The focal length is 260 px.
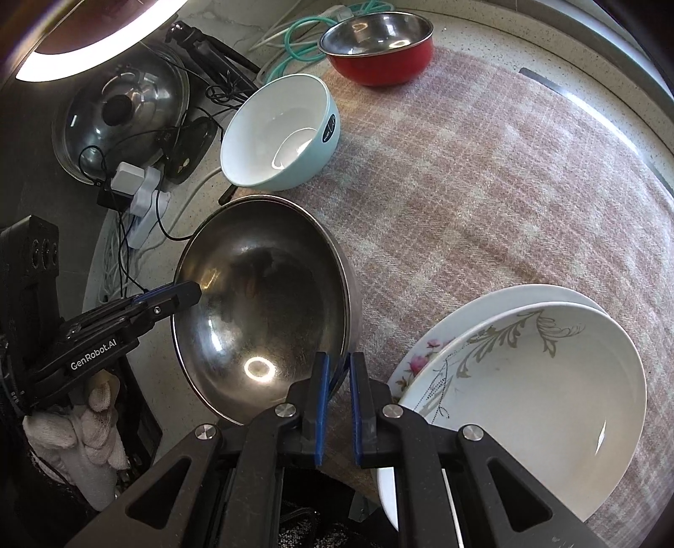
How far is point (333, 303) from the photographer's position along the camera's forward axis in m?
0.149

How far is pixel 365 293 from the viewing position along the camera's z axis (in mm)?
190

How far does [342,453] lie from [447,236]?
0.619 ft

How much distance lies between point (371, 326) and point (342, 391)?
2.21 inches

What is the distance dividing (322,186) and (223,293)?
0.121m

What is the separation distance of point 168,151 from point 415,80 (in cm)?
43.3

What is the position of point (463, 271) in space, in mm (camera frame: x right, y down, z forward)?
(86, -14, 164)

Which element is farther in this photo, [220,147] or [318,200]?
[220,147]

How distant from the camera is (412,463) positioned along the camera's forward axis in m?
0.054

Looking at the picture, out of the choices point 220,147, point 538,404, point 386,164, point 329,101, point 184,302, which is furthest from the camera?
point 220,147

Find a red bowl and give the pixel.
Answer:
[379,47]

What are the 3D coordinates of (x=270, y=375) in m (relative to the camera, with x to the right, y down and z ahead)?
(-0.047, 0.057, 0.168)

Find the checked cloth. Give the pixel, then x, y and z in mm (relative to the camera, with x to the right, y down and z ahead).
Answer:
(485,190), at (107, -74, 158)

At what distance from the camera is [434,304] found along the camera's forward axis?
17.0 cm

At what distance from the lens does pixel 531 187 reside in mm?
143

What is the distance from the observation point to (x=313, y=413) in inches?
3.10

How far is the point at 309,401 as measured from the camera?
0.084 metres

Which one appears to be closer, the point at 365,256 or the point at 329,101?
the point at 329,101

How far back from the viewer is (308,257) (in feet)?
0.510
